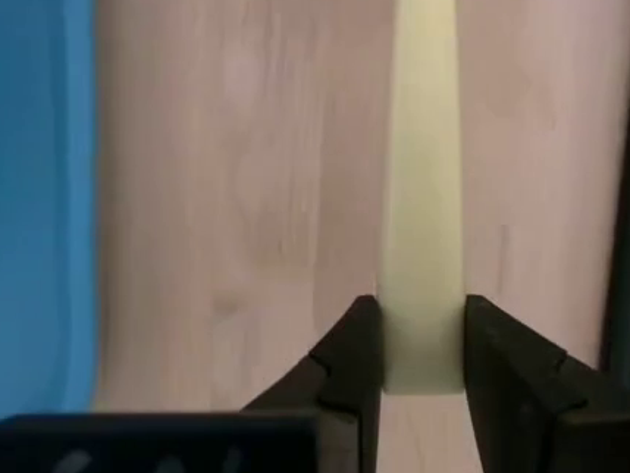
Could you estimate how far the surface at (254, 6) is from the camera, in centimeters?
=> Around 21.8 cm.
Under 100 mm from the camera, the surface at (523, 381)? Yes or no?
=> Yes.
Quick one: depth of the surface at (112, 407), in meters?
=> Its depth is about 0.230 m.
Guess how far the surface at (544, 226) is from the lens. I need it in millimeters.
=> Around 236 mm.
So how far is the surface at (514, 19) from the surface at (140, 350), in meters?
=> About 0.241 m, straight-line.
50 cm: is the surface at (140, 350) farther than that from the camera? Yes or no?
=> No.
